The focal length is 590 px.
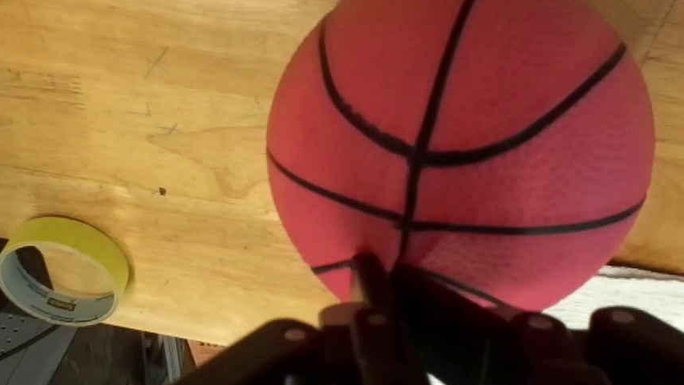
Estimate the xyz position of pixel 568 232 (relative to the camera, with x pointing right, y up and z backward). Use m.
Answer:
(0.059, -0.011, -0.161)

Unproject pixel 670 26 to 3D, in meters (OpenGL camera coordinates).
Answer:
(0.132, 0.067, -0.256)

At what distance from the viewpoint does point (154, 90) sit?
0.301m

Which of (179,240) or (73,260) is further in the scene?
(73,260)

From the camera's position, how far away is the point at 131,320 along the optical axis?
436mm

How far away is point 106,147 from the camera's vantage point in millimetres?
329

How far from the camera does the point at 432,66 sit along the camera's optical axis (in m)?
0.158

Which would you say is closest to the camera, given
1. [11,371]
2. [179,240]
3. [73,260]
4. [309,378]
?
[309,378]

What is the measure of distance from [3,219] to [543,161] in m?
0.360

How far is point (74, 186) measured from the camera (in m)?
0.352

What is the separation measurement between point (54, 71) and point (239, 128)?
10.2 cm

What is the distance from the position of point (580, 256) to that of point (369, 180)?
0.199ft

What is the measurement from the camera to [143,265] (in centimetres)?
39.3

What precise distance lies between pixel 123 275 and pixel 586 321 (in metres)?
0.293

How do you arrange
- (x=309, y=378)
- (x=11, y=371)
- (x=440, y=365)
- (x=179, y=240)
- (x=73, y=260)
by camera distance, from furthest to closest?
(x=11, y=371) → (x=73, y=260) → (x=179, y=240) → (x=440, y=365) → (x=309, y=378)

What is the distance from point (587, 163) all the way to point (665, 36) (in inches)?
5.36

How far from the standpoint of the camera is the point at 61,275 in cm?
41.2

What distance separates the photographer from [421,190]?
0.159 metres

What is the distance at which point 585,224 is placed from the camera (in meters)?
0.161

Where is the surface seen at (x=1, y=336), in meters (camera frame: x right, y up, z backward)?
(-0.642, -0.271, -1.043)

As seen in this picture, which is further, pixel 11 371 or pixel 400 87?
pixel 11 371

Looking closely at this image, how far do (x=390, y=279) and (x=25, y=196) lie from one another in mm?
299

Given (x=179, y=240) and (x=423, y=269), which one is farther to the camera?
(x=179, y=240)
